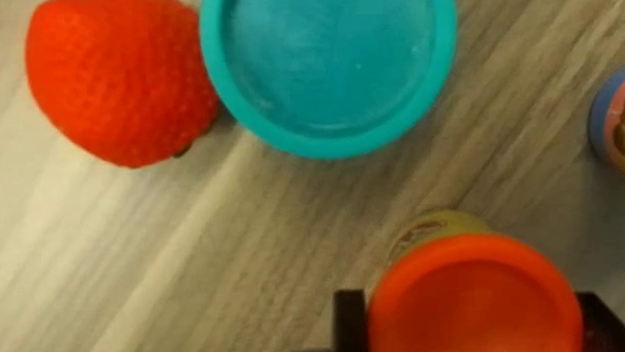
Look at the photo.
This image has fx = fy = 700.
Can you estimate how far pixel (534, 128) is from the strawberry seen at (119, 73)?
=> 11.1 cm.
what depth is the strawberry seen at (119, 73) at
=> 15.6 cm.
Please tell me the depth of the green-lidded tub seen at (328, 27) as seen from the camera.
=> 14.2 cm.
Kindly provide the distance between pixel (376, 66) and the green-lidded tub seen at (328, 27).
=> 1.2 cm.
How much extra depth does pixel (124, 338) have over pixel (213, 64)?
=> 7.5 cm.
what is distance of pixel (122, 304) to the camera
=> 21.4 cm.
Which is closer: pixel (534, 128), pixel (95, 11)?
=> Pixel (95, 11).
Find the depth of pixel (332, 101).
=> 14.5 cm.
